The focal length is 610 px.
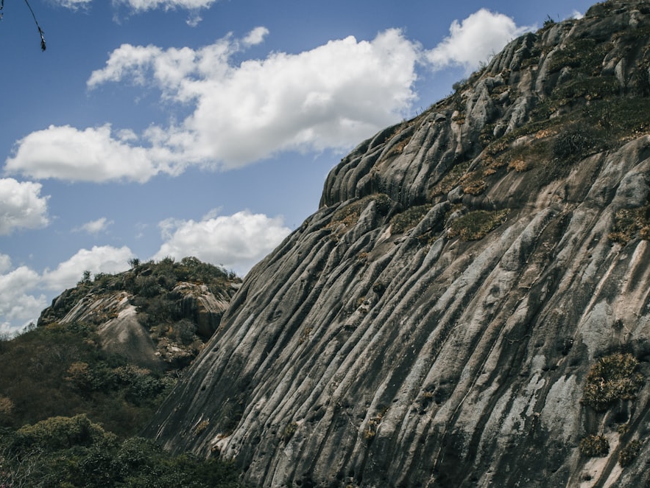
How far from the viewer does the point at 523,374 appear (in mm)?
27401

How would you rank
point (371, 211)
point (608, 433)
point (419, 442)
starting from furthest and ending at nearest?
1. point (371, 211)
2. point (419, 442)
3. point (608, 433)

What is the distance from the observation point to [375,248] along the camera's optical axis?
156ft

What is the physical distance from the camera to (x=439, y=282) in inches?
1438

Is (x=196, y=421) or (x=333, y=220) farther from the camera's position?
(x=333, y=220)

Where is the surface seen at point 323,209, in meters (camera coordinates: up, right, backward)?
(3.55, -0.14, -62.86)

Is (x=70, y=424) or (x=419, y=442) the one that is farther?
(x=70, y=424)

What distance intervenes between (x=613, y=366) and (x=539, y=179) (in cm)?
1573

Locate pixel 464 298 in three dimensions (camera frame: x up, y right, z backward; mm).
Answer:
(-2980, 7667, -33258)

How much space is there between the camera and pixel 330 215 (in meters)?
60.0

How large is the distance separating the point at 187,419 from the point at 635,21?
49.2 metres

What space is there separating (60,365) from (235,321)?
23.7 metres

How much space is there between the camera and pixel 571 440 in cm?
2384

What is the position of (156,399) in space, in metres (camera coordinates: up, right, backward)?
(-16.72, -18.08, -65.50)

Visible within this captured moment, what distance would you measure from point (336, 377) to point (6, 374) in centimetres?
4305

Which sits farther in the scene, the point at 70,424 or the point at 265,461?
the point at 70,424

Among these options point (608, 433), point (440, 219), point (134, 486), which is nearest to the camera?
point (608, 433)

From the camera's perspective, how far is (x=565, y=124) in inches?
1603

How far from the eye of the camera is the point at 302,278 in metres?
52.3

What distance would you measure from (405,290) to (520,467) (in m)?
15.4

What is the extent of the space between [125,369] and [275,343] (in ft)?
93.2

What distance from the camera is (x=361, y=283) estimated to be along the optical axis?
4405 cm

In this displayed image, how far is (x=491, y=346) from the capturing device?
29.6m
